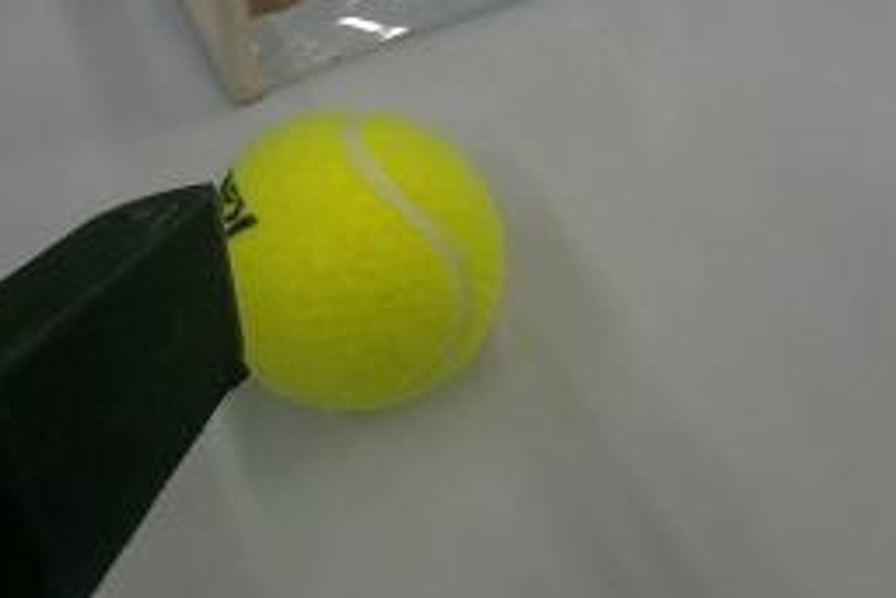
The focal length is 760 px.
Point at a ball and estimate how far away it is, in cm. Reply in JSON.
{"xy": [358, 260], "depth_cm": 14.4}
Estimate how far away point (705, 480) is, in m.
0.181
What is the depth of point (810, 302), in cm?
20.8
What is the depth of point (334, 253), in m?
0.144
